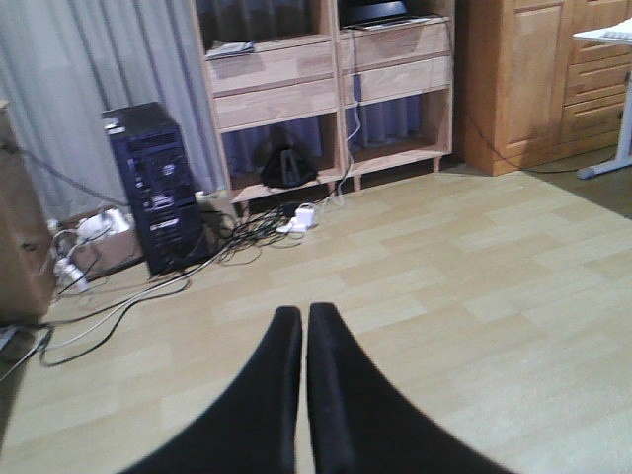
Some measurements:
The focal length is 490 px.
1. What depth does the camera see the spot at pixel (214, 116) at? Use feet. Tell me briefly.
The distance from the camera to the spot at pixel (214, 116) is 7.0 feet.
2. What depth does the camera see the spot at pixel (255, 139) at? Use feet. Tell me briefly.
The distance from the camera to the spot at pixel (255, 139) is 8.5 feet.
3. What depth does the camera see the spot at pixel (477, 99) at? Use feet. Tell me briefly.
The distance from the camera to the spot at pixel (477, 99) is 8.0 feet.
